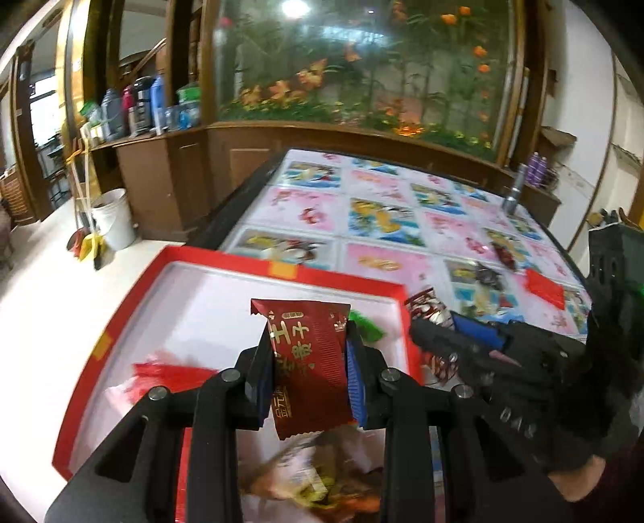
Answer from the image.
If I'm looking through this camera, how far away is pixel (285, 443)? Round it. 14 cm
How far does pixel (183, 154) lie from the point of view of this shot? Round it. 117 cm
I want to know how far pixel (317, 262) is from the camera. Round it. 30 cm
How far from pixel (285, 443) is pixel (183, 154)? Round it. 145 cm
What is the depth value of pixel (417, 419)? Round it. 5 cm
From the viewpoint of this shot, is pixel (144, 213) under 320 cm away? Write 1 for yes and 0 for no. 1
